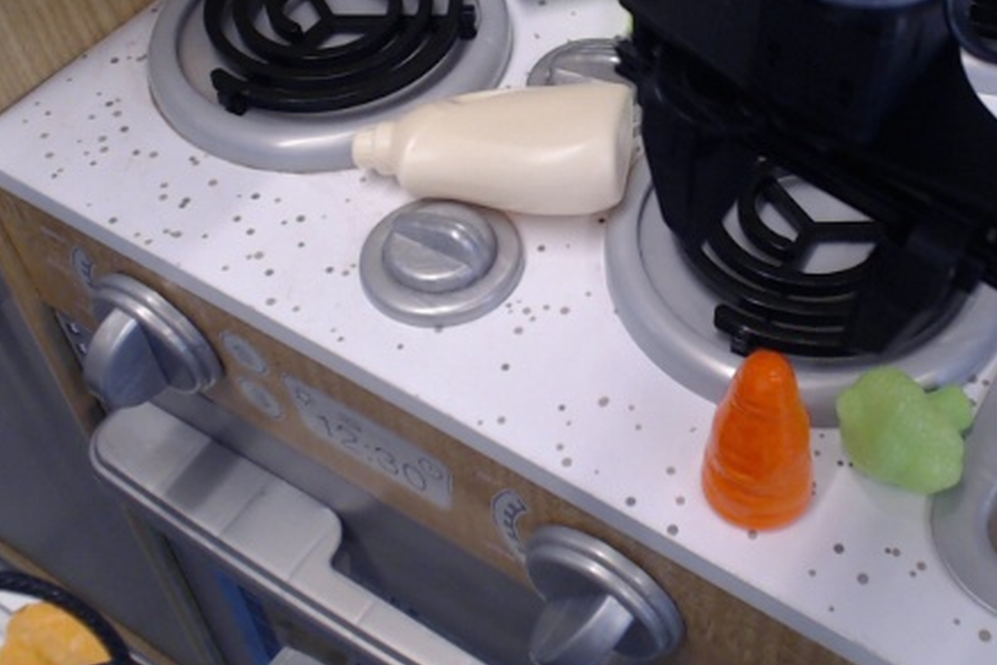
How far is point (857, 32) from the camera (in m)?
0.247
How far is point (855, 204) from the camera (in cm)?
29.4
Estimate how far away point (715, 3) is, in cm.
29.2
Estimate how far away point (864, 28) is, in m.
0.245
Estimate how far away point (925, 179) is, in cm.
26.8
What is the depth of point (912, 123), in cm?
27.5
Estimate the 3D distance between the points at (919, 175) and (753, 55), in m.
0.040
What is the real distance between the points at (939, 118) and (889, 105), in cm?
1.3
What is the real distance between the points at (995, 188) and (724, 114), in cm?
6.4
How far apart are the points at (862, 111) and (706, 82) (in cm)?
5.0
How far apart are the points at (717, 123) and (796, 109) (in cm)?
3.5
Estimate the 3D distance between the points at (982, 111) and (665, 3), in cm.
6.9
